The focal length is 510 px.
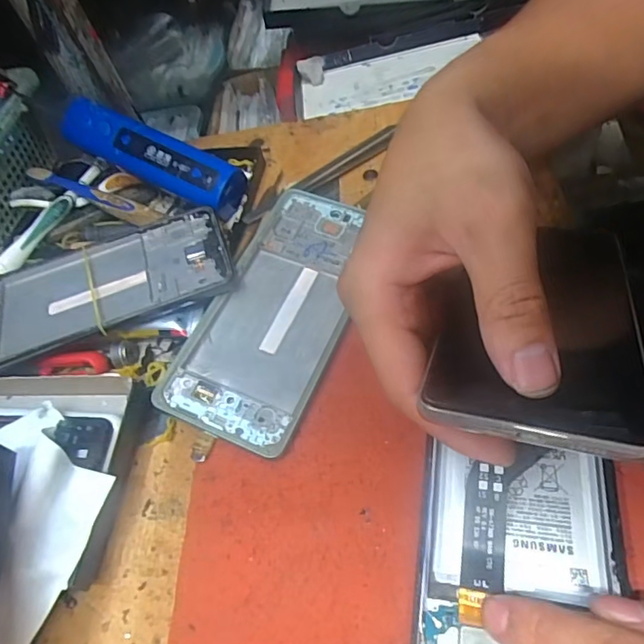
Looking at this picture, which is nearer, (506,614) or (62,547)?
(506,614)

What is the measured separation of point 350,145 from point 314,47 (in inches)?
6.48

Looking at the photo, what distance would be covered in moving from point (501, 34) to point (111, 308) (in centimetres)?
24.5

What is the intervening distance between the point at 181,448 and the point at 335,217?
16.4 cm

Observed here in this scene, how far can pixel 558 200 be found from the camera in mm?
313

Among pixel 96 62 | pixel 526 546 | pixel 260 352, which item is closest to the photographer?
pixel 526 546

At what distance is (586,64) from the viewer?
244mm

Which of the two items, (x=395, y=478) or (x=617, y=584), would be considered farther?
(x=395, y=478)

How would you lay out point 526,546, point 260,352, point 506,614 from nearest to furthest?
point 506,614
point 526,546
point 260,352

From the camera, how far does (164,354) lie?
0.987ft

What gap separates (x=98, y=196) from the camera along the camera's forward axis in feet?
1.161

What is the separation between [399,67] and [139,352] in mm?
351

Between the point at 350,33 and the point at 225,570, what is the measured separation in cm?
45.7

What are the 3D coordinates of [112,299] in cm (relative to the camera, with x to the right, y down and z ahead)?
(-12.1, -1.3, 29.3)

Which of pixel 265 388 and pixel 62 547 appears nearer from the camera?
pixel 62 547

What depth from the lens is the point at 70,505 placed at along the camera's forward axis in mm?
225

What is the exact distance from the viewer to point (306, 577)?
0.216 metres

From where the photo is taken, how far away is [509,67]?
22.1 centimetres

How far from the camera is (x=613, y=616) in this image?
0.165 meters

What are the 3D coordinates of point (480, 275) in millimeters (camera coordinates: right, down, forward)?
(55, -16, 176)

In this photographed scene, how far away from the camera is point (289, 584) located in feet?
0.707

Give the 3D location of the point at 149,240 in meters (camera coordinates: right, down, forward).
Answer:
(-0.108, -0.051, 0.319)

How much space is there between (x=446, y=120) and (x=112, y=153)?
24.4cm
